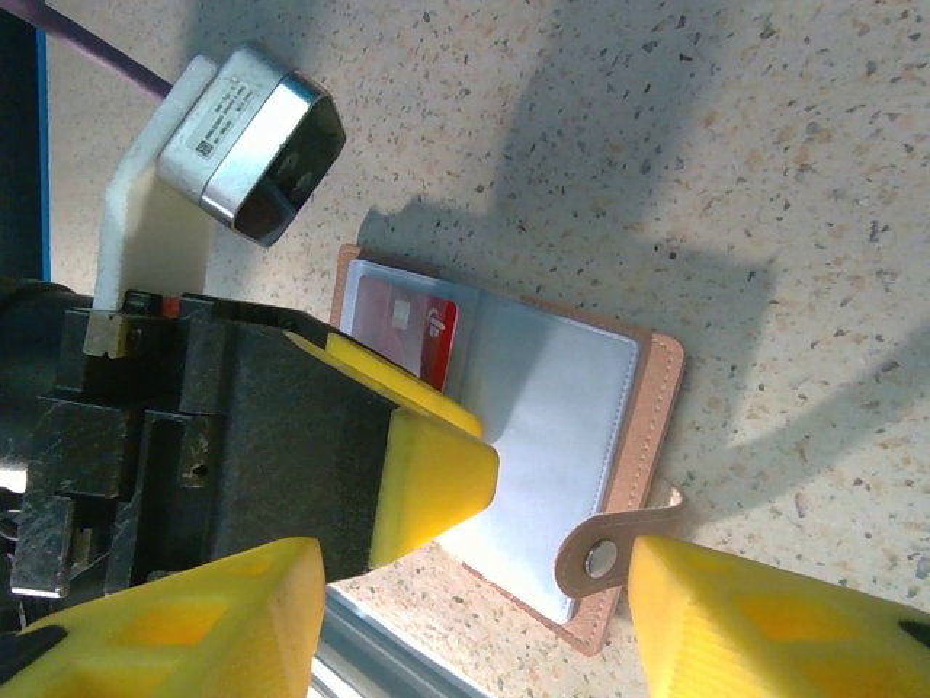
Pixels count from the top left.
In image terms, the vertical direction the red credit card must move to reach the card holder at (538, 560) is down.
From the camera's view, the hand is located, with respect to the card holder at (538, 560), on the left.
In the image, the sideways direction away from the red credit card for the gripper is right.
